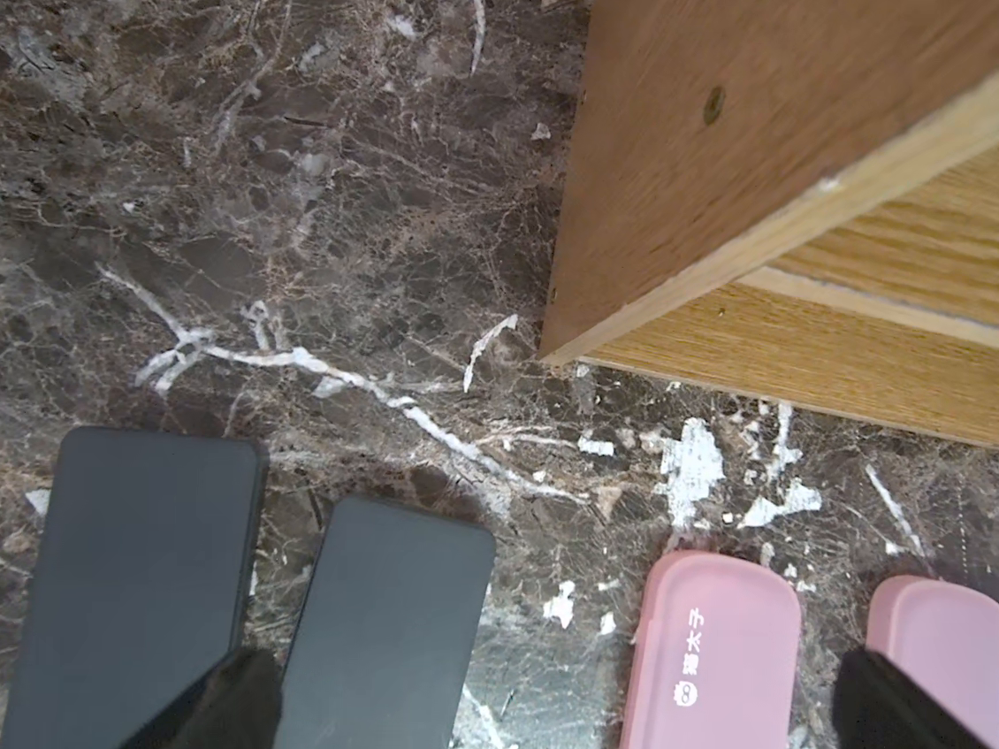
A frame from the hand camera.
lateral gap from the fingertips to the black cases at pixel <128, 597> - Left 6 in
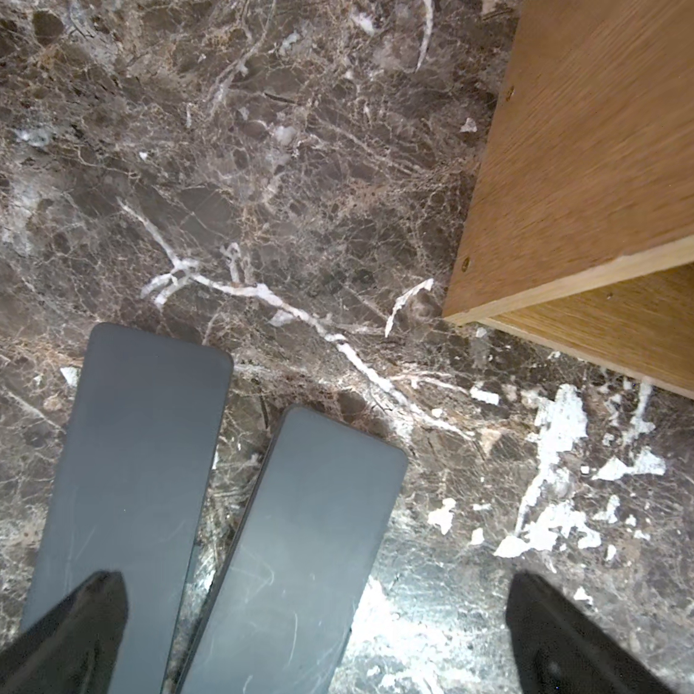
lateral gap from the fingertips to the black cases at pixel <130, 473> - Left 3 in
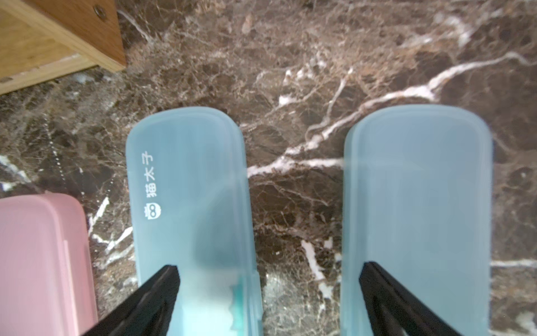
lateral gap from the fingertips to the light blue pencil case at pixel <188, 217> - Left 2 in
